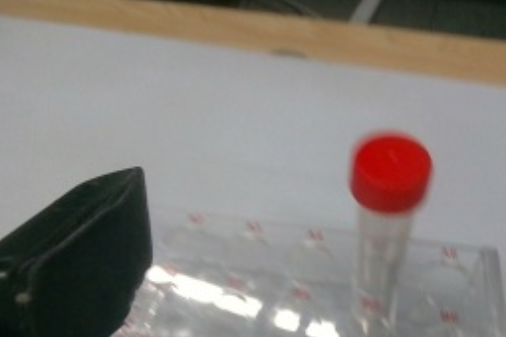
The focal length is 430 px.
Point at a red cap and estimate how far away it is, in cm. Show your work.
Location: (393, 163)
Opposite edges: (383, 210), (399, 132)
Apparent span = sqrt((399 - 383)**2 + (210 - 132)**2) = 80 px
Real span ~ 2.1 cm
Depth = focal length * real span / apparent span = 430 * 2.1 / 80 = 11.3 cm
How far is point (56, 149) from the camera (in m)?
0.305
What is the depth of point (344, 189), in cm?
26.7
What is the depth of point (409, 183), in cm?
10.5
